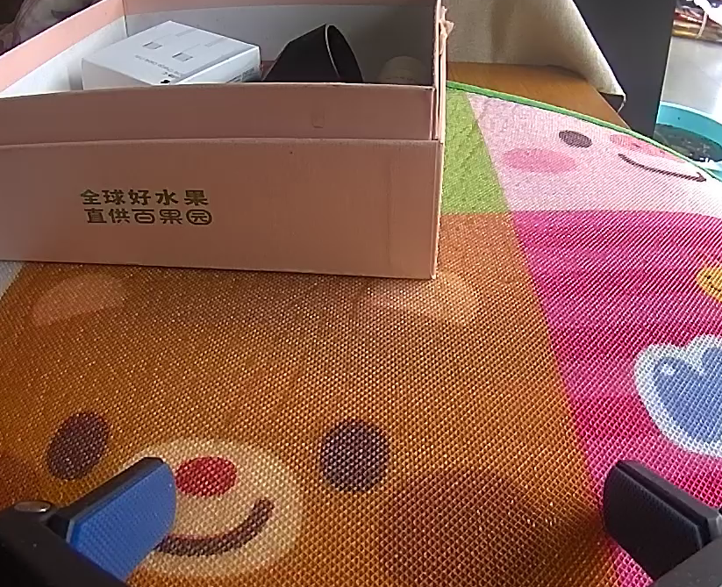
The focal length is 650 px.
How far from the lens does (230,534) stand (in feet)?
0.47

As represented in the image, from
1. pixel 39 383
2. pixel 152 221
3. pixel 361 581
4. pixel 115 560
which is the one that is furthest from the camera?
pixel 152 221

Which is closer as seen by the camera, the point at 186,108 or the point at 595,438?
the point at 595,438

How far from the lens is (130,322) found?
0.672ft

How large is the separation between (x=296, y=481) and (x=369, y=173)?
92mm

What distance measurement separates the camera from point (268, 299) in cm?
21.2

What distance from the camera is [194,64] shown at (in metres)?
0.30

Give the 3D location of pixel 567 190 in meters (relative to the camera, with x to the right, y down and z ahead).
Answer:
(0.087, -0.044, 0.268)

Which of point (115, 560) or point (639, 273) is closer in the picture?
point (115, 560)

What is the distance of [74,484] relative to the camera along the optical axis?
0.500 feet

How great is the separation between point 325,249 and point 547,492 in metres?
0.11

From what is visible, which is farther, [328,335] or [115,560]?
[328,335]

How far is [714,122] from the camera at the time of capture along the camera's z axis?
1.35 m

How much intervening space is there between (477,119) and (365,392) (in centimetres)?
20.1

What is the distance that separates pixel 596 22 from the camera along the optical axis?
905 millimetres

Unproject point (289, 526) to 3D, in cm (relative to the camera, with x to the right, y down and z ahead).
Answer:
(-1.7, 5.3, 14.4)

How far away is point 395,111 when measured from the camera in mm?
179

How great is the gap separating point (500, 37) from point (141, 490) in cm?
41.2

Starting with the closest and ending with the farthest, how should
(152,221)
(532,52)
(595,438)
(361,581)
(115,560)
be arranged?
(115,560) → (361,581) → (595,438) → (152,221) → (532,52)

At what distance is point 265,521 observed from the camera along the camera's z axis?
0.476 ft

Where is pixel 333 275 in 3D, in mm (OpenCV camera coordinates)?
(-9, -6, 221)

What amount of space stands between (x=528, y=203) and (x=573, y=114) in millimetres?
120

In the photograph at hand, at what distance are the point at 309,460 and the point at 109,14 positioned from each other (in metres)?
0.30
